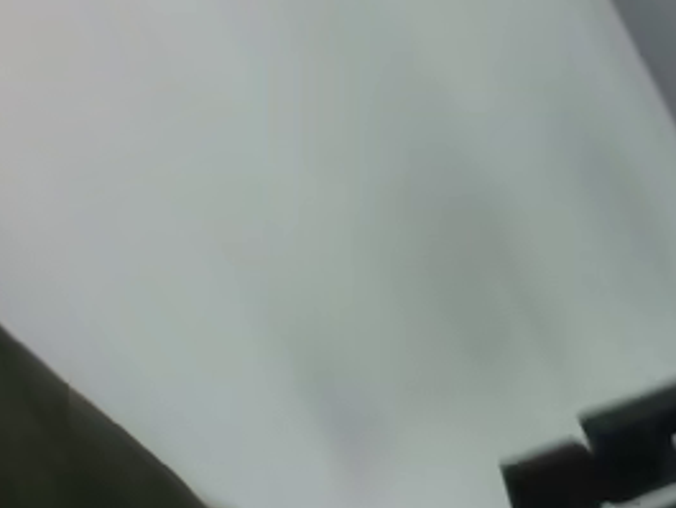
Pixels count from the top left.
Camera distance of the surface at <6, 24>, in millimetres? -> 362mm
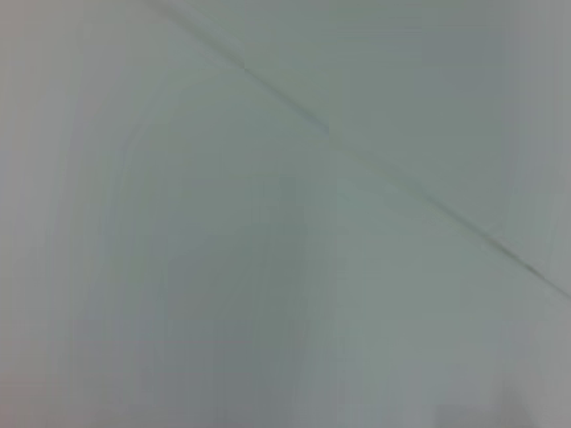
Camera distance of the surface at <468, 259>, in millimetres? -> 414mm
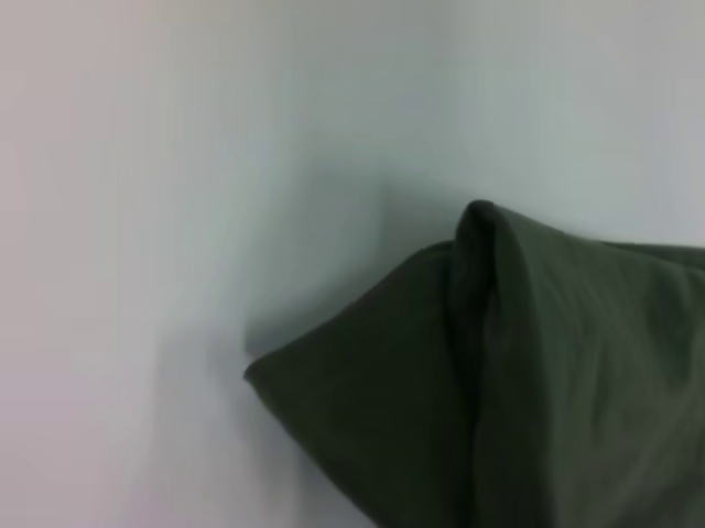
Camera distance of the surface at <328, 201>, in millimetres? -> 219mm
